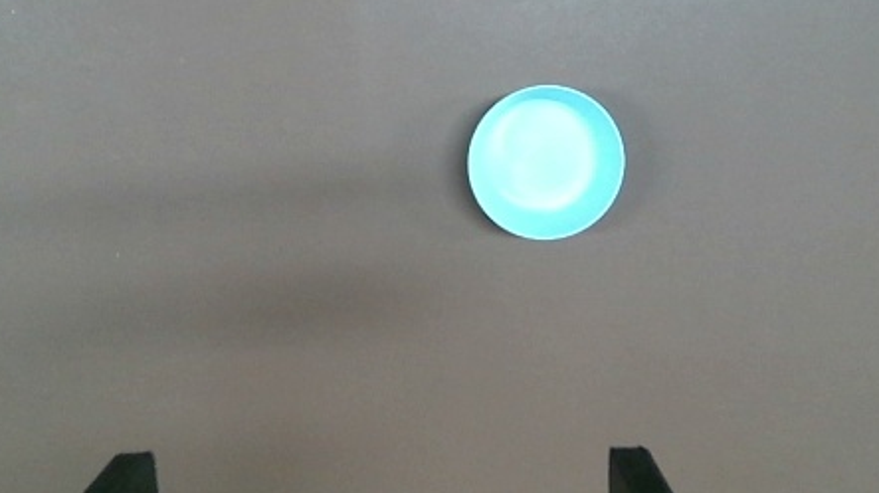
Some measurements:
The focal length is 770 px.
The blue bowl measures 122 mm across.
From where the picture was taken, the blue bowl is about 621 mm away.
